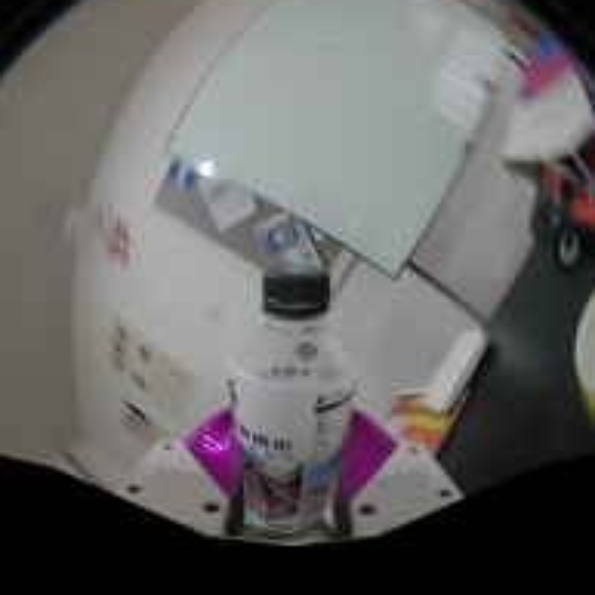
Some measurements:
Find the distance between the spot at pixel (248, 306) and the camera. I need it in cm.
Close to 127.7 centimetres.

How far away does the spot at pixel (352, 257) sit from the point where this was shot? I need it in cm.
108.1 centimetres or so.

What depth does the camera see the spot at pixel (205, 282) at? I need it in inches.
50.9 inches, roughly.

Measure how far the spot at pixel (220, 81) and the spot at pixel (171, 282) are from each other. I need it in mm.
~1031 millimetres

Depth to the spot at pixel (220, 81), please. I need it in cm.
Around 67.3 centimetres.

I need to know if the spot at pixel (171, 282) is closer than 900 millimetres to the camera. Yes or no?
no

